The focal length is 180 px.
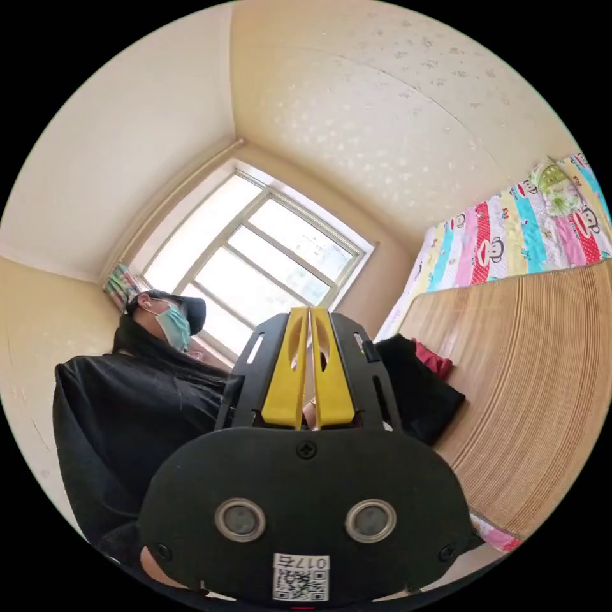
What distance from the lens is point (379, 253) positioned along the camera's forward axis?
5.867 ft

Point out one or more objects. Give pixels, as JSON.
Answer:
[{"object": "pale ceiling", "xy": [109, 146]}, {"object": "large paned window", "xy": [267, 254]}, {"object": "striped cartoon sheet", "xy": [510, 236]}, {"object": "red cloth", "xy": [435, 361]}, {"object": "person", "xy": [127, 408]}, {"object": "mat", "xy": [535, 384]}]

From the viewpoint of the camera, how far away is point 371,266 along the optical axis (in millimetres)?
1782
